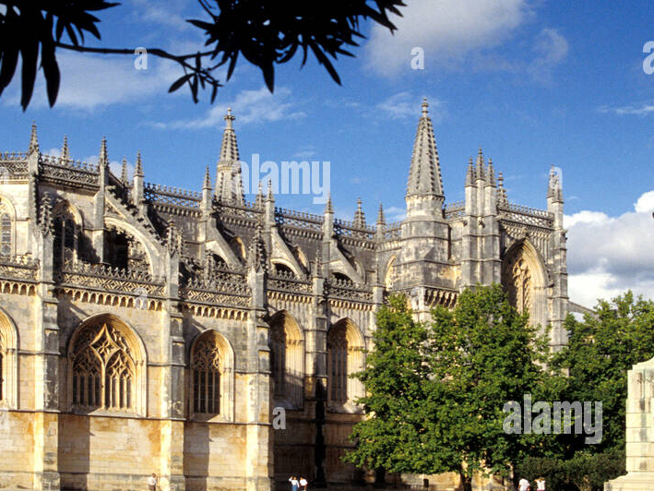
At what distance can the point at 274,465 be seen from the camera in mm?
61708

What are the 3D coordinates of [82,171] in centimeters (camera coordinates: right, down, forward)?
(-1235, -375, 5972)

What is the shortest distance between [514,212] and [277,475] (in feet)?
87.4

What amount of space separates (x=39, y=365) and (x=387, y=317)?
1764 cm

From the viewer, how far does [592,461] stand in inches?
2033

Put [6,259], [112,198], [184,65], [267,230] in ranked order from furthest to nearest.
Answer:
1. [267,230]
2. [112,198]
3. [6,259]
4. [184,65]

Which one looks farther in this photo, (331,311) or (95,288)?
(331,311)

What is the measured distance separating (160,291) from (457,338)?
1387 centimetres

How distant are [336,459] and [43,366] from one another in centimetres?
2314

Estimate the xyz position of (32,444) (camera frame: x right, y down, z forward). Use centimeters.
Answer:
(-1145, 773, 4609)

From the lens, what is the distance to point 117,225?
194ft

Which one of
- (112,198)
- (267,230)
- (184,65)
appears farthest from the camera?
(267,230)

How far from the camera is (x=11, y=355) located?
152ft

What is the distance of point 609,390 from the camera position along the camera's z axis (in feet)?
185

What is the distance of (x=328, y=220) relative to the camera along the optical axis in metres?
76.2

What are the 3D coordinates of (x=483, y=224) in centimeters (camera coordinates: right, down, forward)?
(991, -132, 7587)

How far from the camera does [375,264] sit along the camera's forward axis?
78162mm

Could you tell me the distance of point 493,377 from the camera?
175ft

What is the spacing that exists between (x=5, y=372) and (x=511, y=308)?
23953 mm

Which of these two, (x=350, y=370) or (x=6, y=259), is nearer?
(x=6, y=259)

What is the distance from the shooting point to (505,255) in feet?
255

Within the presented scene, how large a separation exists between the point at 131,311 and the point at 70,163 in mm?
13245

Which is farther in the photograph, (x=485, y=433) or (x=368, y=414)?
(x=368, y=414)
